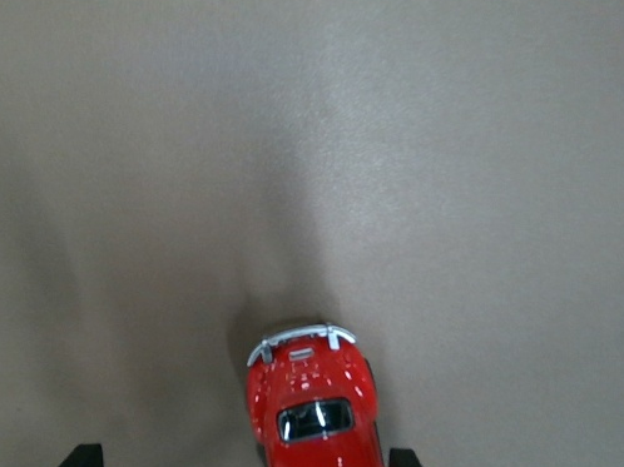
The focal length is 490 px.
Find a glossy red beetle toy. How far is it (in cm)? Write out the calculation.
Position in the image: (311, 395)
Edge pixels: (268, 464), (378, 448)
Apparent span = √((378 - 268)² + (464 - 448)²) = 111 px
Real span ≈ 3.6 cm
Depth = focal length × real span / apparent span = 490 × 3.6 / 111 = 15.9 cm
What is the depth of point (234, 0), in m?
0.156
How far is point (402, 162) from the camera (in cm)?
16.8
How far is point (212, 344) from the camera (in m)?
0.180
